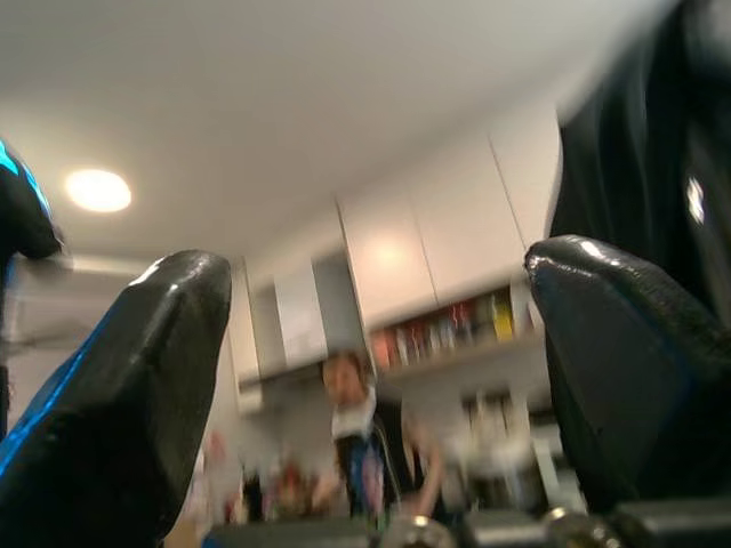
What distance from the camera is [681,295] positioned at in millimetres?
67

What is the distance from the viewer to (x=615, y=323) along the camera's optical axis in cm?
7.3

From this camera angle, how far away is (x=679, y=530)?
52 mm

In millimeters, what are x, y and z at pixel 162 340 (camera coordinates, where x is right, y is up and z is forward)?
(-29, -10, 65)

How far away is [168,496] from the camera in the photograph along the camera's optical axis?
73 millimetres

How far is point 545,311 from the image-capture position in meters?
0.096

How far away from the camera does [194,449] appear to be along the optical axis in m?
0.082

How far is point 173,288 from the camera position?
0.073 metres

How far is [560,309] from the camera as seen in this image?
3.53 inches

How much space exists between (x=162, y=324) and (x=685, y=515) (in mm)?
69

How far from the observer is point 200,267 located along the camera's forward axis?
0.083 metres

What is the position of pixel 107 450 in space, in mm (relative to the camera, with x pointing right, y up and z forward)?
(-36, -26, 65)

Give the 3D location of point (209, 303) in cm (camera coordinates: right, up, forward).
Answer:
(-2.7, -0.6, 8.1)
